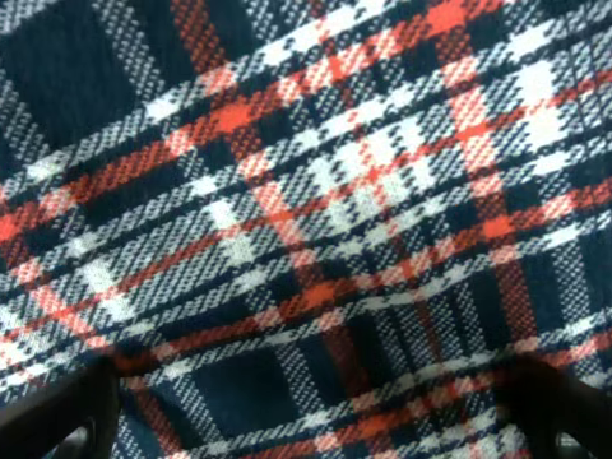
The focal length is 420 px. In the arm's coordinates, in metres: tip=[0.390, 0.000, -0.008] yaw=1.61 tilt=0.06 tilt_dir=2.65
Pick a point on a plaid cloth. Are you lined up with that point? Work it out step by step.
Plaid cloth: pixel (309, 202)
Going straight down, the gripper lands at: (328, 379)
Offset right in the image ≈ -0.004 m
Offset up in the image ≈ 0.043 m
Image right, in the arm's axes = (cos(yaw), sin(yaw)) = (cos(1.61), sin(1.61)) = (-0.039, 0.999)
Image up, in the arm's axes = (-sin(yaw), cos(yaw)) = (-0.999, -0.039)
Move = offset right × image right + offset up × image up = -0.004 × (-0.039, 0.999) + 0.043 × (-0.999, -0.039) = (-0.043, -0.006) m
Target = tip + move = (0.390, 0.000) + (-0.043, -0.006) = (0.347, -0.006) m
Length of the move = √((-0.043)² + (-0.006)²) = 0.043 m
Lined up (within 0.02 m)? 0.043 ≥ 0.02, so no
